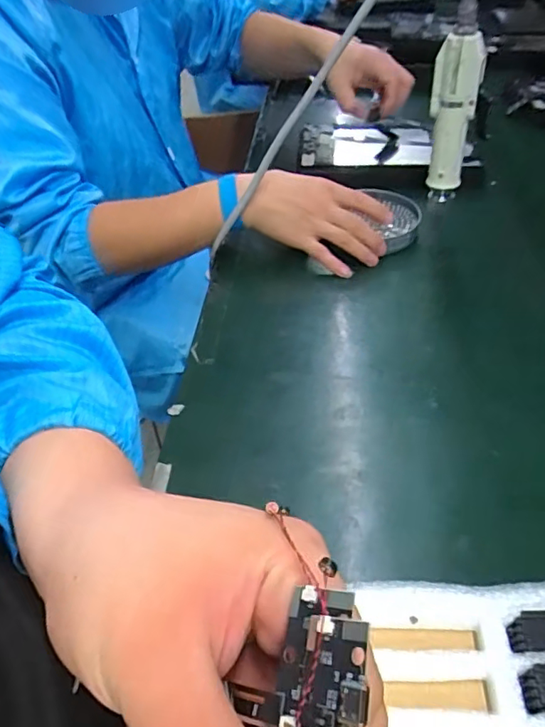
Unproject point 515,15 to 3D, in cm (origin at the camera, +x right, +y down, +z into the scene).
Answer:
(86.9, -124.6, 188.5)

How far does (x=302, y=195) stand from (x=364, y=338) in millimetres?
184

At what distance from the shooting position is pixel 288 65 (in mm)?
822

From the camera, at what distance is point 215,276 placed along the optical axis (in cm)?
58.7

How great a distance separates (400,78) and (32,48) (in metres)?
0.456

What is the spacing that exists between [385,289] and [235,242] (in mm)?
176

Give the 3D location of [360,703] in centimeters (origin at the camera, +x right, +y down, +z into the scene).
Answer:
(2.0, 7.8, 12.1)

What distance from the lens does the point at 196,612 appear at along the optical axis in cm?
14.7

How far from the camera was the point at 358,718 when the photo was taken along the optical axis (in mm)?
120

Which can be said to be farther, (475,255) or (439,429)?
(475,255)

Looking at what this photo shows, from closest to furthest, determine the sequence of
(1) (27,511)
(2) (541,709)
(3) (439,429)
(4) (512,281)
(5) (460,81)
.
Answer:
(1) (27,511) → (2) (541,709) → (3) (439,429) → (5) (460,81) → (4) (512,281)

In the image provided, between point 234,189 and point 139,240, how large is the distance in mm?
119

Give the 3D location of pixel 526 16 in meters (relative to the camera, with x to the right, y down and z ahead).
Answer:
(0.887, -1.212, 1.841)

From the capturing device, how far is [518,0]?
1.844 metres

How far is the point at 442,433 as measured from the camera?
41.3cm

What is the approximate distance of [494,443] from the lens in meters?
0.405

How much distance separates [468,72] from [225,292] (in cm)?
32.4

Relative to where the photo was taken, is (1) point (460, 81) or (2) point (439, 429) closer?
(2) point (439, 429)

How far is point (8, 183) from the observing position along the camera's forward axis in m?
0.541

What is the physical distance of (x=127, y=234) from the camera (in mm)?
575

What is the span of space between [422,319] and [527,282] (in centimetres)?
13.6

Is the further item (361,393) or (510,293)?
(510,293)

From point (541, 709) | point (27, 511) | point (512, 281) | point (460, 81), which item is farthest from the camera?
point (512, 281)
